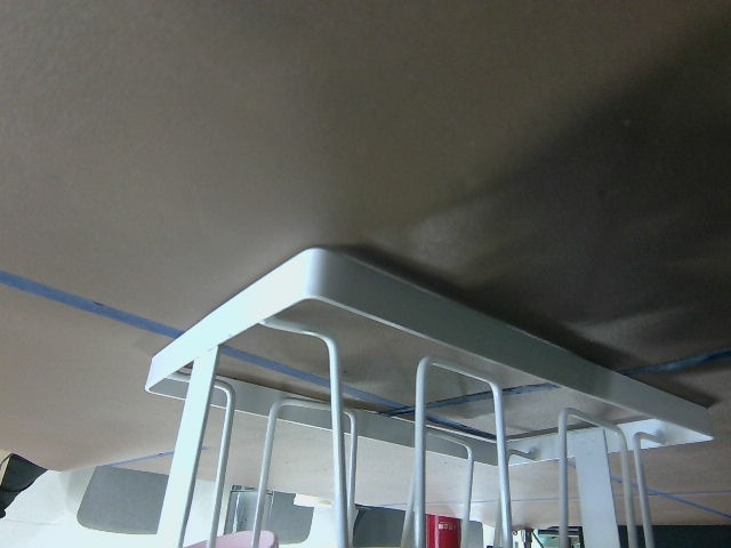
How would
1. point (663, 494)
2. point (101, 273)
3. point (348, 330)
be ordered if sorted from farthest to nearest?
point (663, 494) > point (348, 330) > point (101, 273)

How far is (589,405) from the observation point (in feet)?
0.853

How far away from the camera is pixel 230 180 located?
117 millimetres

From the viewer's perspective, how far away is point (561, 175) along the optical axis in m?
0.110

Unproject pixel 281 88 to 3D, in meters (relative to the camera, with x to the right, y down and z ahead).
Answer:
(-0.015, -0.033, 0.093)

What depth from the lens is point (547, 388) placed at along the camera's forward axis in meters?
0.239

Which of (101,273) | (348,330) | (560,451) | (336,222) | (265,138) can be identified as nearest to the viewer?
(265,138)

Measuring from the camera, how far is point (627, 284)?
5.91 inches

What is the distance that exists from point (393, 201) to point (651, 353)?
0.131 meters

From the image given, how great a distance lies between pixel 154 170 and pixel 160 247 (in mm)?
34

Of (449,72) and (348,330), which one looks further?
(348,330)

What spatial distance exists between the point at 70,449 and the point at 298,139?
1.478 ft

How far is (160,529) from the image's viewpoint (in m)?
0.160

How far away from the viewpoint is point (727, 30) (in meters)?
0.079

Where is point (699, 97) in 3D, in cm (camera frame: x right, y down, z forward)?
(5.7, -3.1, 9.1)

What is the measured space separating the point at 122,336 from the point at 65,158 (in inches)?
4.33

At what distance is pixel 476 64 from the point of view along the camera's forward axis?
87mm

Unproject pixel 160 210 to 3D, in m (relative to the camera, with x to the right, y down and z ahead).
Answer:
(-0.050, -0.016, 0.129)

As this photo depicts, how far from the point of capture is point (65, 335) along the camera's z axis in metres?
0.209

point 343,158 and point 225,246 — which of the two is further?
point 225,246

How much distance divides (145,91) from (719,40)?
9.5 cm

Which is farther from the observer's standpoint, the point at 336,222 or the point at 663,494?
the point at 663,494

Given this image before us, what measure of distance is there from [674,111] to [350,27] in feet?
0.193
